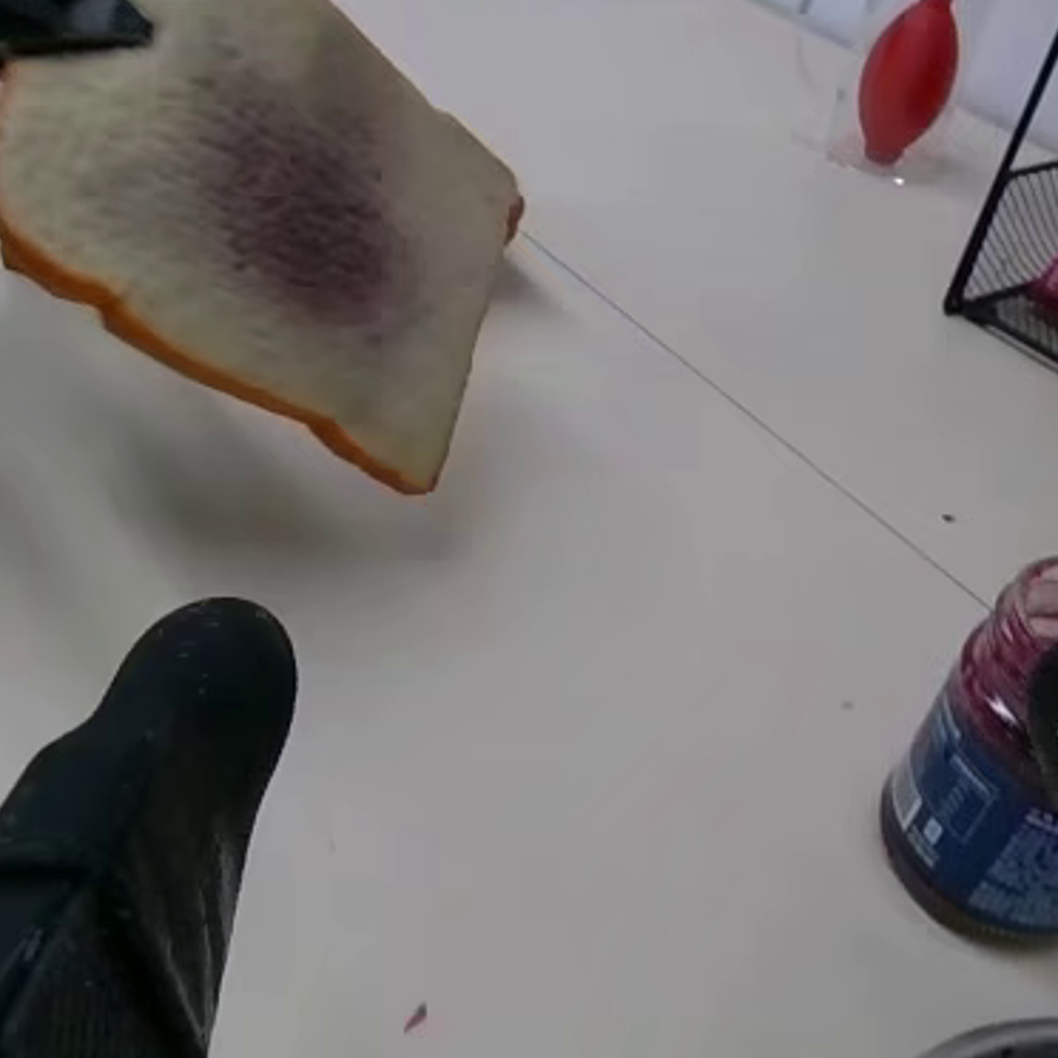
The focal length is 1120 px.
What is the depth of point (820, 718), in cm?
32.3
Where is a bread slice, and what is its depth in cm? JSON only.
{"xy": [237, 186], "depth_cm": 30.2}
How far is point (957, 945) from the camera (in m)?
0.27
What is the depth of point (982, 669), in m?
0.25
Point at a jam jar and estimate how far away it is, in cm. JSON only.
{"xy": [982, 848], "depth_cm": 26.2}
